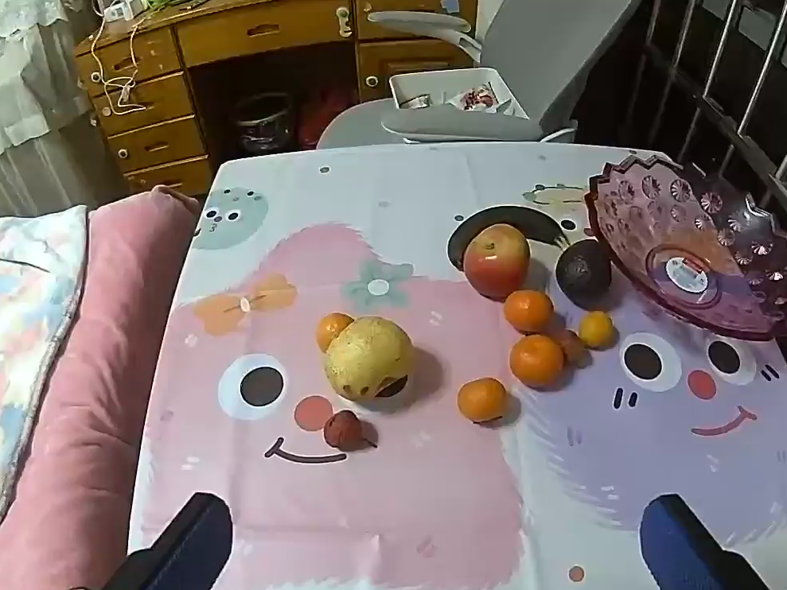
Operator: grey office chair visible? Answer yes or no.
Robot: Yes
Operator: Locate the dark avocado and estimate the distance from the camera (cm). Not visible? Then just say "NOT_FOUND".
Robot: x=582, y=274, 44.0 cm
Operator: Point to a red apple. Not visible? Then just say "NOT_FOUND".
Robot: x=496, y=261
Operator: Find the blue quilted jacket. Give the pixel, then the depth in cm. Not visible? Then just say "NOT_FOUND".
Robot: NOT_FOUND
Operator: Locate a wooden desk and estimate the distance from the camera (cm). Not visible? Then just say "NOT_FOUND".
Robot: x=243, y=29, 101.1 cm
